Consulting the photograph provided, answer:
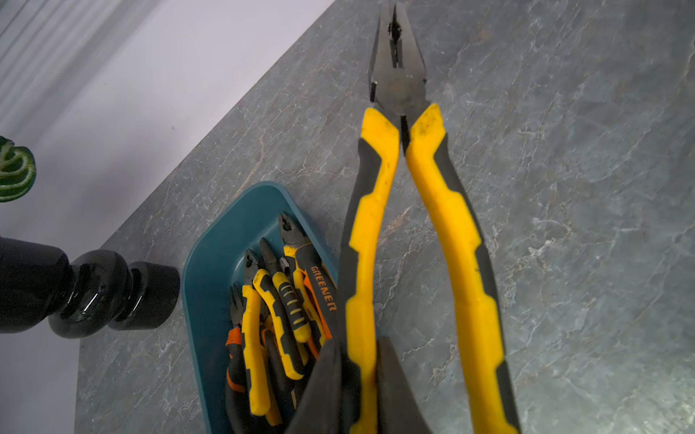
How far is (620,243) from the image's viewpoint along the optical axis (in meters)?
0.185

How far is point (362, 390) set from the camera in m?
0.067

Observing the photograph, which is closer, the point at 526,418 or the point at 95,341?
the point at 526,418

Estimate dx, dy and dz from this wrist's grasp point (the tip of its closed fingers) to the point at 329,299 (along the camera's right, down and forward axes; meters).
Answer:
(-0.016, 0.011, 0.092)

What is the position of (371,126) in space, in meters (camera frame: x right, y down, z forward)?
(0.007, -0.028, 0.084)

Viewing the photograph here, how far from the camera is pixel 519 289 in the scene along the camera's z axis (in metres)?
0.202

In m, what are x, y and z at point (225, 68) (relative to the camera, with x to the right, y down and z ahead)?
(-0.238, -0.259, 0.463)

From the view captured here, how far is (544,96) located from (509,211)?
0.120m

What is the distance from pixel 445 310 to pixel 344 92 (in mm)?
309

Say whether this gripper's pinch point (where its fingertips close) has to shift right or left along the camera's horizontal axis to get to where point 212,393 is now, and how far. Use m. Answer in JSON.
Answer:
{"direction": "left", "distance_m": 0.129}

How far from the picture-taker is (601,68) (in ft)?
0.755

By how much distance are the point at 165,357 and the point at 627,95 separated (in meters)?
0.601

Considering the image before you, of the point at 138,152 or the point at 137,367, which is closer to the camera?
the point at 137,367

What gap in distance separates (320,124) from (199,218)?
10.14 inches

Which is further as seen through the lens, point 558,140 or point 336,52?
point 336,52

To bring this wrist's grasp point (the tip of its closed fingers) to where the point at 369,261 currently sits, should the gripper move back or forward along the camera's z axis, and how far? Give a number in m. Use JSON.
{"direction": "back", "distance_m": 0.022}

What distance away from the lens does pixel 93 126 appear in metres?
0.428

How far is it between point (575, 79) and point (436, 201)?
27.2 cm

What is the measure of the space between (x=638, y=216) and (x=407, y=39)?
0.750 feet

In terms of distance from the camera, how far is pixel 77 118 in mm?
410

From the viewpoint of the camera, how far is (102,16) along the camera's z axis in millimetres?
353

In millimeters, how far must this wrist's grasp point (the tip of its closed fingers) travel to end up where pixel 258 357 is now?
166

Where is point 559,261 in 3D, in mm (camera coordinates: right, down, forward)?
(169, 36, 197)

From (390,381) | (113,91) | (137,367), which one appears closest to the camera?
(390,381)

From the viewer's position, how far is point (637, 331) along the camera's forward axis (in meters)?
0.167

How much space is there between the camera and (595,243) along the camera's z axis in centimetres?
19.1

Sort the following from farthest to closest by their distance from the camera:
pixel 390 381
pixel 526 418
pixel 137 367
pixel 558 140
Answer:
1. pixel 137 367
2. pixel 558 140
3. pixel 526 418
4. pixel 390 381
